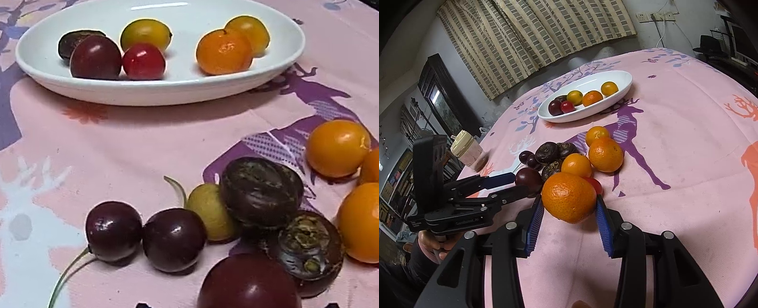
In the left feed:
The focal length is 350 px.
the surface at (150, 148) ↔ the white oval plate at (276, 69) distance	10 cm
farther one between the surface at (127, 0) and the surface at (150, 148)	The surface at (127, 0)
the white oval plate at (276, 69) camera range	23 cm
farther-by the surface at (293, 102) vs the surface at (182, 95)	4 cm
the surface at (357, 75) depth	31 cm
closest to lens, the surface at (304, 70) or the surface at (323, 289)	The surface at (323, 289)
